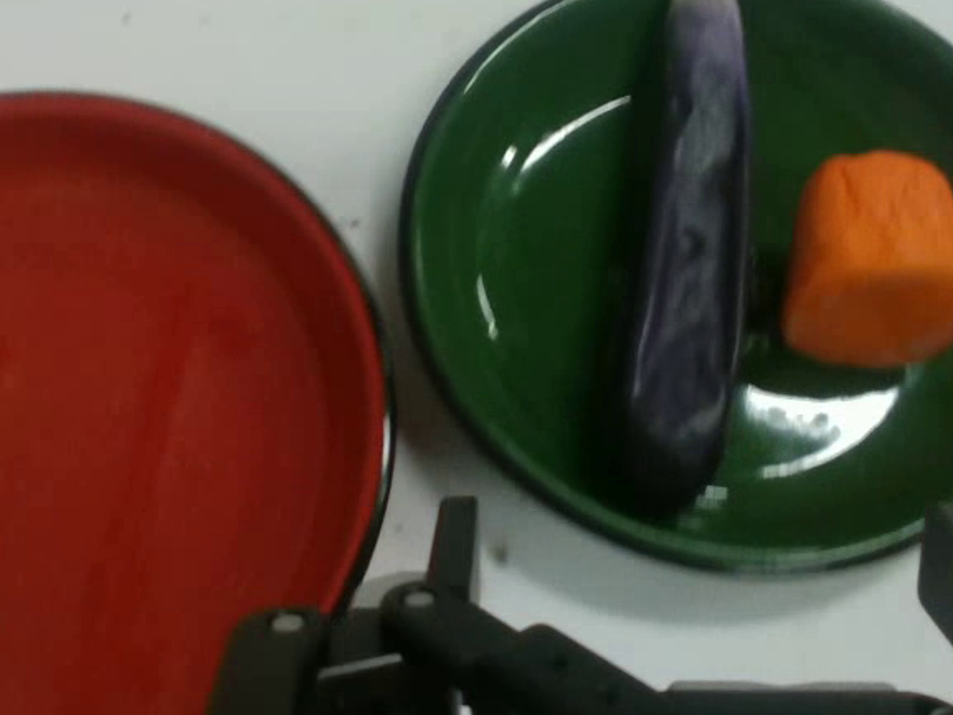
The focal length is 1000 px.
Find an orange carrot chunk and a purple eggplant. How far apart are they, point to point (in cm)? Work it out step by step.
Orange carrot chunk: at (881, 258), depth ≈ 29.4 cm
Purple eggplant: at (686, 281), depth ≈ 30.8 cm
Gap across the image ≈ 5.5 cm
Depth gap = 30.8 - 29.4 = 1.4 cm
Distance = √(gap across the image² + depth gap²) = √(5.5² + 1.4²) = 5.7 cm
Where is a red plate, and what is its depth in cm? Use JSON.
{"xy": [165, 415], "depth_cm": 32.4}
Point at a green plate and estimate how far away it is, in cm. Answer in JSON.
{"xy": [514, 281], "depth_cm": 35.0}
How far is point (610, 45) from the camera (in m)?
0.366
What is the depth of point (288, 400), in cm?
32.2
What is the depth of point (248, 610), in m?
0.299
